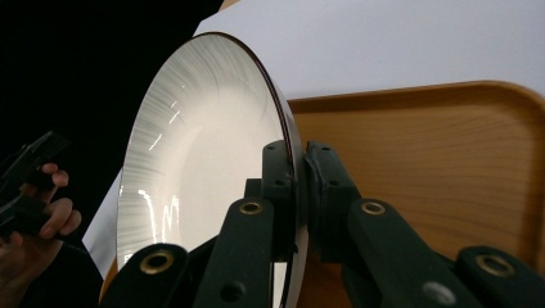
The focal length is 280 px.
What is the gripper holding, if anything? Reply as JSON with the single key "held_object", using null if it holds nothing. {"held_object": "plate"}
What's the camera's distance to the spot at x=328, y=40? 27.1 cm
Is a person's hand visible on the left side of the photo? Yes, a person's hand is visible on the left side.
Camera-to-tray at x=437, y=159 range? 15.3 cm
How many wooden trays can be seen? One tray
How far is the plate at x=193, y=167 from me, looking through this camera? 18.4 cm
